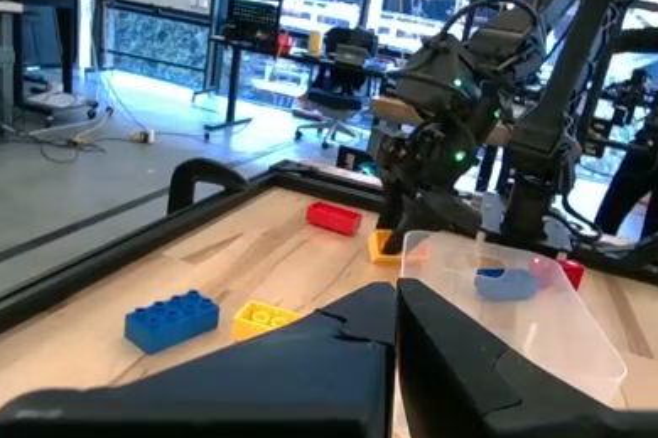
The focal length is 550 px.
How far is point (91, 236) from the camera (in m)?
2.394
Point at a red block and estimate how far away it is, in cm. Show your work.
Position in the image: (328, 218)
Endpoints: (307, 209), (358, 226)
Apparent size = √((358 − 307)² + (226 − 209)²) = 54 px
Real size ≈ 7.1 cm
Depth = focal length × real size / apparent size = 550 × 7.1 / 54 = 72.3 cm
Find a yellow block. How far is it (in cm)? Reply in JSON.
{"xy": [260, 315], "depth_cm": 43.5}
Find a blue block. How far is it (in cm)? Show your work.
Position in the image: (177, 319)
Endpoints: (127, 338), (215, 303)
Apparent size = √((215 − 127)² + (338 − 303)²) = 95 px
Real size ≈ 7.0 cm
Depth = focal length × real size / apparent size = 550 × 7.0 / 95 = 40.5 cm
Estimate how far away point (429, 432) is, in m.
0.078
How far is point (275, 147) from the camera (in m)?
4.186
